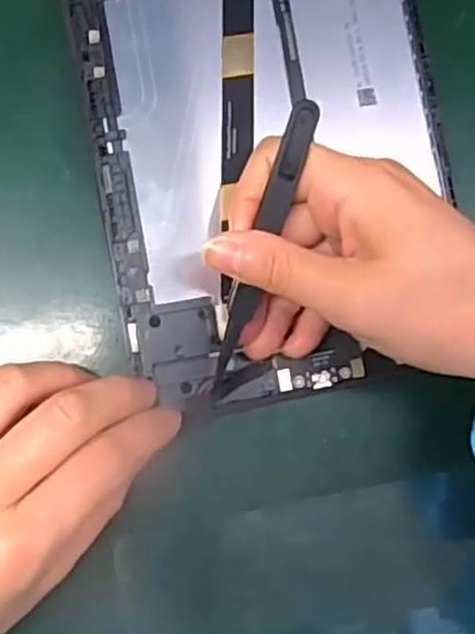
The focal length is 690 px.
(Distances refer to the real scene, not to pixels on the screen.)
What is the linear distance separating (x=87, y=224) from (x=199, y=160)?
0.06m

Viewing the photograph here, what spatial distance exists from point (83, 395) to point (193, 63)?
0.15 meters

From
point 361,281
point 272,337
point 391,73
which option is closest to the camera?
point 361,281

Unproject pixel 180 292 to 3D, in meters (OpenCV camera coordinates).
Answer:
(-0.024, -0.010, 0.283)

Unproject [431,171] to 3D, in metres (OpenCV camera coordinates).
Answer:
(0.085, -0.064, 0.302)

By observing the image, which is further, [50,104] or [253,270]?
[50,104]

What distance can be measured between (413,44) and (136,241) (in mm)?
153

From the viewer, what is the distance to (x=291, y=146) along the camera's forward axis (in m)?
0.24

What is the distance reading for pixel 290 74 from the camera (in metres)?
0.30

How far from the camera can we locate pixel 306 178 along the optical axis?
24.2 cm

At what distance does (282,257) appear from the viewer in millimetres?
236

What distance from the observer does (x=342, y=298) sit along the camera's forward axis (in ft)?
0.75

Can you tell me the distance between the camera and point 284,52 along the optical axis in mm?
296

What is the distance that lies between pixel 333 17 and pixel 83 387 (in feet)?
0.64

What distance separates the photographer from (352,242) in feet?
0.78

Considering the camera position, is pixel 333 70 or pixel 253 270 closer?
pixel 253 270

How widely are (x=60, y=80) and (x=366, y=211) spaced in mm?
152

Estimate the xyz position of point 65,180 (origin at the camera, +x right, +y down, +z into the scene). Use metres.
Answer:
(-0.074, -0.059, 0.293)

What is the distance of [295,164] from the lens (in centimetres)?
24.0

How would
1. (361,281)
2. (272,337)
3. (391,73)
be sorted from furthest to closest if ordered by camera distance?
(391,73) → (272,337) → (361,281)

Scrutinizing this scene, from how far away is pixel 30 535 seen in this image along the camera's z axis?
220 millimetres

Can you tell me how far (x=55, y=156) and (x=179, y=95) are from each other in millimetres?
60

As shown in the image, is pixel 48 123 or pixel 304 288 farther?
pixel 48 123
